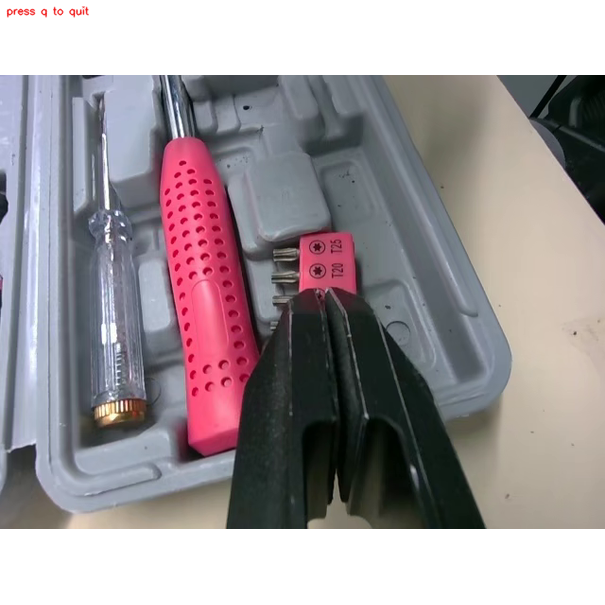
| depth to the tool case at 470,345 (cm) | 10.2 |
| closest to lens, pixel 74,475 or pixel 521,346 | pixel 74,475 |
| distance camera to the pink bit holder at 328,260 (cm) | 11.1 |
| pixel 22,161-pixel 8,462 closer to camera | pixel 8,462 |
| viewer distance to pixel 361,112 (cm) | 13.3 |
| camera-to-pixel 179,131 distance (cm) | 13.7 |
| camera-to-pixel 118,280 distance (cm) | 11.8 |
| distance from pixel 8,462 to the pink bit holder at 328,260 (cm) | 9.8 |
